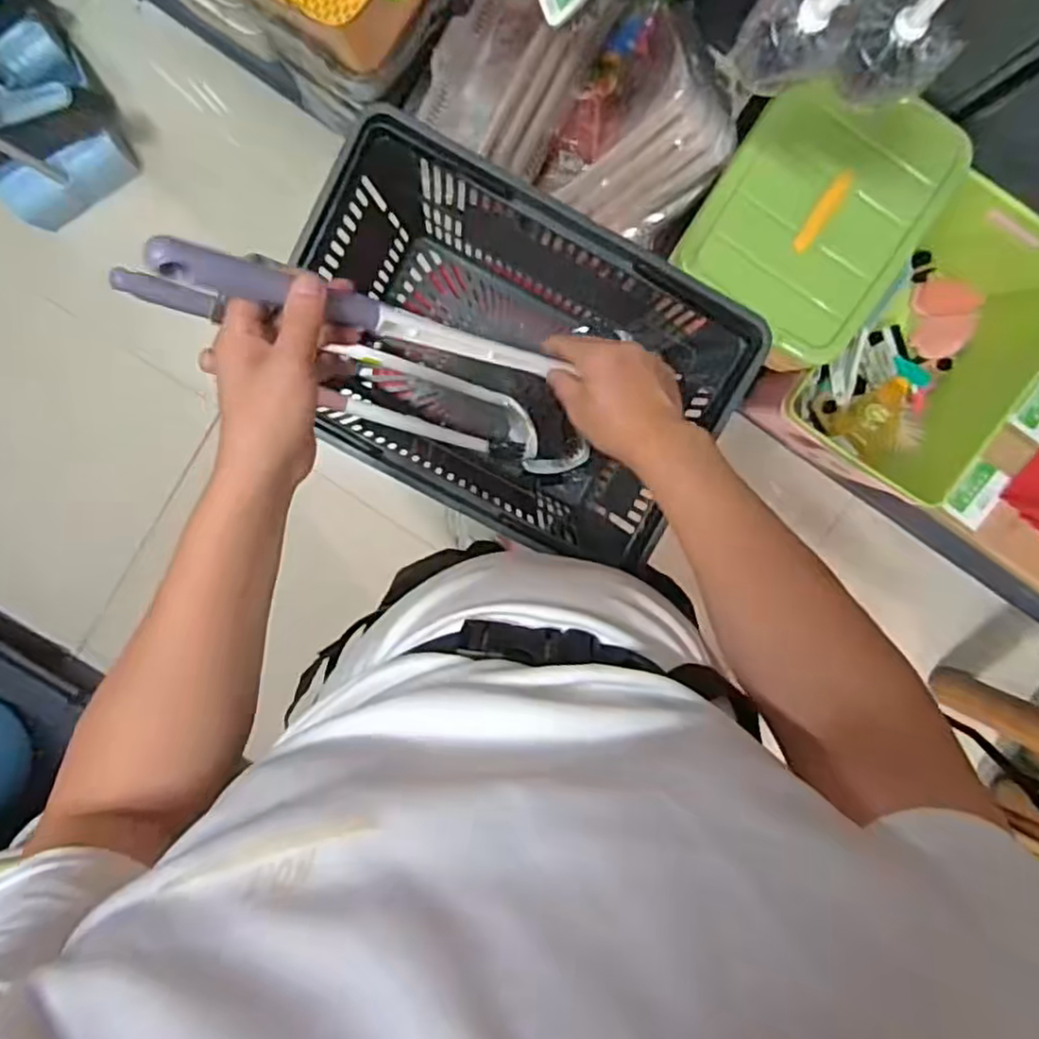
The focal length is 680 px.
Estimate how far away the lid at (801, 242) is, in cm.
93.8
